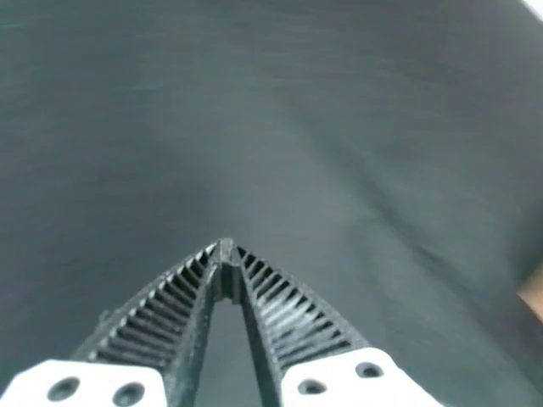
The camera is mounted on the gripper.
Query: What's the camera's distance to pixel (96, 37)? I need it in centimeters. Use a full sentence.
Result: In this image, the depth of pixel (96, 37) is roughly 25.0 cm.
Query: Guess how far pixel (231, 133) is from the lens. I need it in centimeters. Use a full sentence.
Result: Pixel (231, 133) appears at a camera distance of 24.0 cm.
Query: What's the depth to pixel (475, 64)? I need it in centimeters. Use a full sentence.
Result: The z-distance from the camera to pixel (475, 64) is 33.3 cm.
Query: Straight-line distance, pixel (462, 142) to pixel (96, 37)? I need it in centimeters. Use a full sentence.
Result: Pixel (462, 142) and pixel (96, 37) are 26.6 cm apart.
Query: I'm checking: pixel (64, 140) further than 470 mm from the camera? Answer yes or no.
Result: No.
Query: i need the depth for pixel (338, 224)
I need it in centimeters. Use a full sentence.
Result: The distance between the lens and pixel (338, 224) is 22.8 cm.
